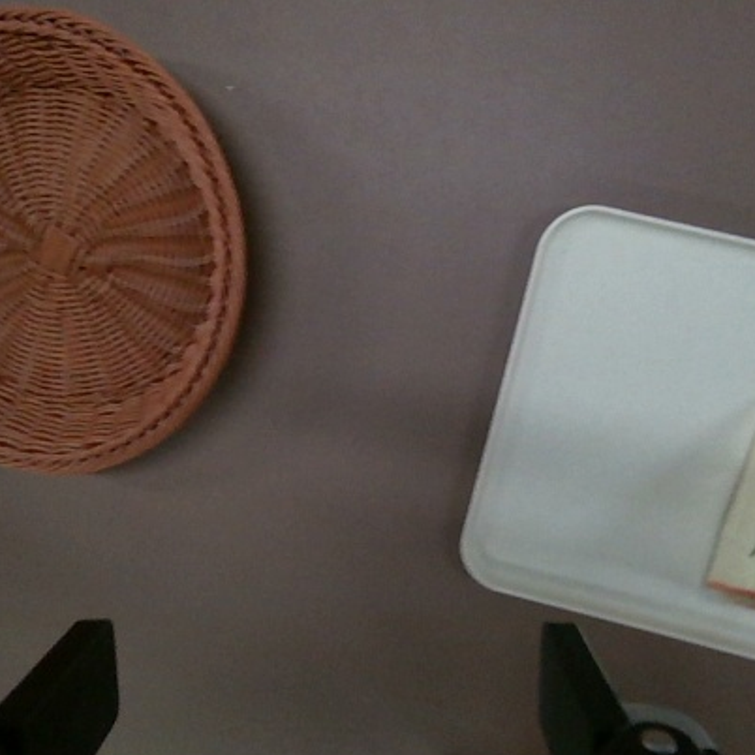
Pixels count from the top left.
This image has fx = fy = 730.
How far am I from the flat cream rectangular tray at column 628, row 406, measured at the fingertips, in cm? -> Approx. 36.0 cm
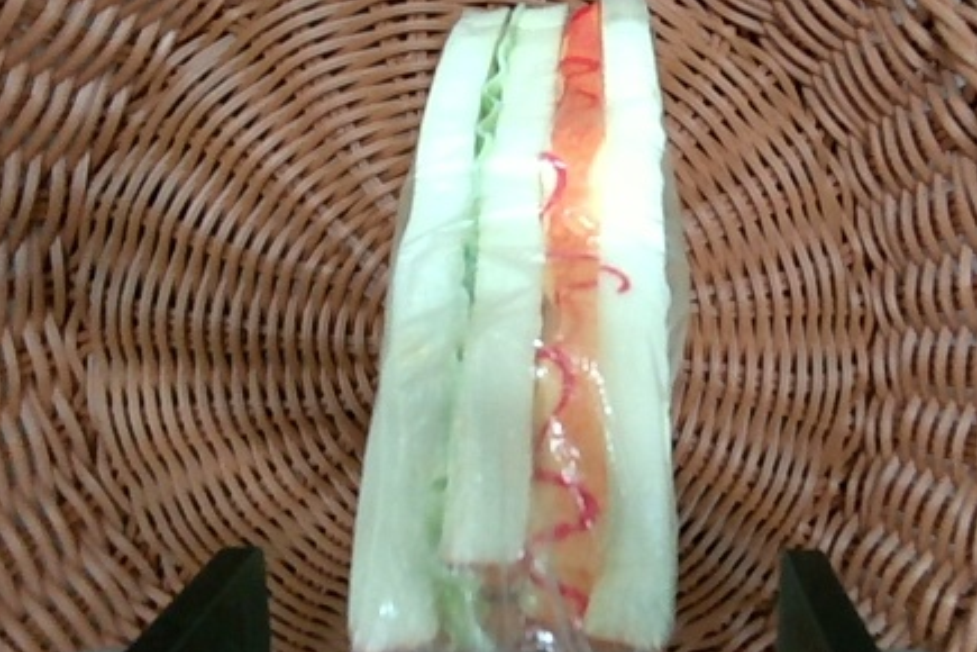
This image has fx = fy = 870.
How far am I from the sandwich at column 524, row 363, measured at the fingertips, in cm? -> Approx. 4.8 cm
